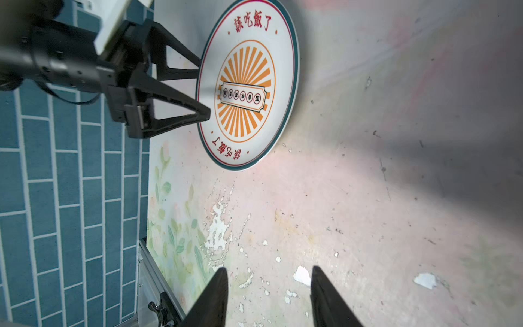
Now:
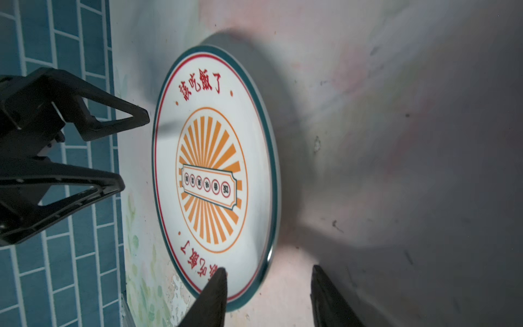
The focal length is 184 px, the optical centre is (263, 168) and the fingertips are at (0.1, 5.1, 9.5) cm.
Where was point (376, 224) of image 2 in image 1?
[404, 128]
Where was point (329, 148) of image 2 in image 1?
[377, 84]
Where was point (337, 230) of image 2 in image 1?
[375, 136]
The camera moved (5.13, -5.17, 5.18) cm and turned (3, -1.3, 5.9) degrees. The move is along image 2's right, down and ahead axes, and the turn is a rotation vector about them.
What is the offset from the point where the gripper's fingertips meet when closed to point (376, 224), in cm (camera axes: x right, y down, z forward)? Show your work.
In image 1: (404, 128)
Lens distortion: small, but non-square pixels can throw off triangulation
Estimated depth ≈ 7.6 cm
Right of the camera ≈ 4.7 cm
Down from the camera ≈ 2.1 cm
From the fingertips = (right, down, depth) - fingertips = (4.7, 2.1, 7.6) - (0.1, 5.1, 9.5) = (4.6, -3.0, -1.9) cm
Between the fingers? no
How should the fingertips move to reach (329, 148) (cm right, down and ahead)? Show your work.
In image 1: (377, 84)
Lens distortion: small, but non-square pixels can throw off triangulation
Estimated depth ≈ 8.7 cm
Right of the camera = (x - centre x) * depth / focal length = (329 - 263) * 8.7 / 184 = 3.1 cm
Down from the camera = (y - centre y) * depth / focal length = (148 - 168) * 8.7 / 184 = -0.9 cm
From the fingertips = (right, down, depth) - fingertips = (3.1, -0.9, 8.7) - (0.1, 5.1, 9.5) = (3.0, -6.0, -0.8) cm
Between the fingers? no
